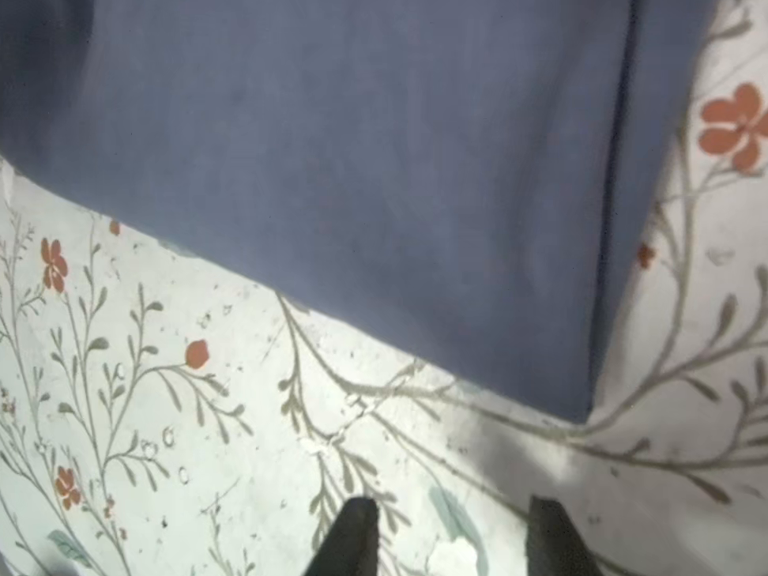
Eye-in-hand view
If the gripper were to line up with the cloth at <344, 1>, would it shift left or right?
left
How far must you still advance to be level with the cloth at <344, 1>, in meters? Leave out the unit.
0.05
